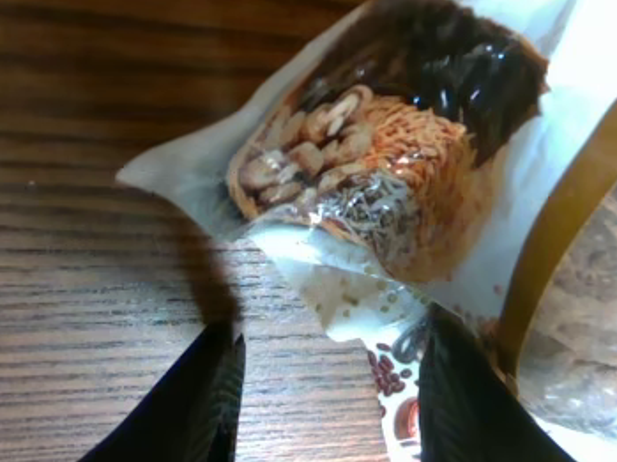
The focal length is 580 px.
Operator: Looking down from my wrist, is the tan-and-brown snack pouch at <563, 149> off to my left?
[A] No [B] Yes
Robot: [A] No
